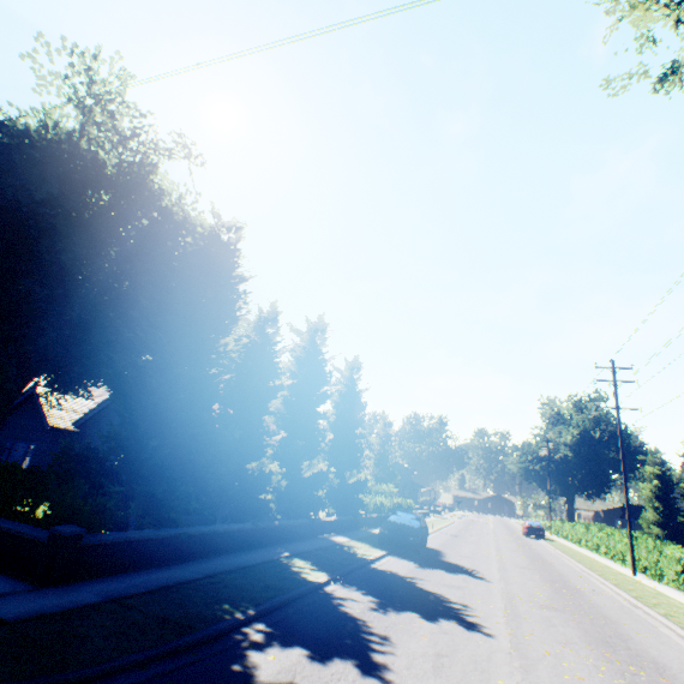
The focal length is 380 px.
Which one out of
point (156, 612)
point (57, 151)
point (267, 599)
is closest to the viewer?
point (156, 612)

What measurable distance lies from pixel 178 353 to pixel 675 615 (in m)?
17.3

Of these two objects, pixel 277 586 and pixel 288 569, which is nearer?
pixel 277 586

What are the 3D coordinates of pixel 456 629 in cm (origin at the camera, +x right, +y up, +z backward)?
(239, -598, -786)

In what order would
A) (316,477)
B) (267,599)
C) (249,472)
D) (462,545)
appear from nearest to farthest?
(267,599)
(249,472)
(316,477)
(462,545)

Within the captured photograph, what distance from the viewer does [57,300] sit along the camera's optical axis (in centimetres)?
1197

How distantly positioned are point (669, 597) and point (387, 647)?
15.4 m

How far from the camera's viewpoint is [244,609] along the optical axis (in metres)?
7.08

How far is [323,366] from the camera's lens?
65.6ft

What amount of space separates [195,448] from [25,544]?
3.83 metres

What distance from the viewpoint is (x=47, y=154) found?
396 inches

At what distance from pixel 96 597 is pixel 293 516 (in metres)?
10.4

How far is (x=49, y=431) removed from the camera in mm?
21148

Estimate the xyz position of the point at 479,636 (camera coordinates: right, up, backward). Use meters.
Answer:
(2.77, -5.95, -7.62)

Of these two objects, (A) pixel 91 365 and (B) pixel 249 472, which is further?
(B) pixel 249 472

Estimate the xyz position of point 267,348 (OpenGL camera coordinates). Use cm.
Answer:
(-302, -31, -1565)

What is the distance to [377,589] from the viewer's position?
10.2m

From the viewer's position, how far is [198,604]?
23.0ft

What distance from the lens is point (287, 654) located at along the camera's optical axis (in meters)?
5.77

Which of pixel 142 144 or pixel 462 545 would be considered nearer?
pixel 142 144

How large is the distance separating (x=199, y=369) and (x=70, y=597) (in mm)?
6611

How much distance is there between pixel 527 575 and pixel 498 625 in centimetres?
900

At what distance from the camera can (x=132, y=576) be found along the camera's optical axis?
8100 millimetres
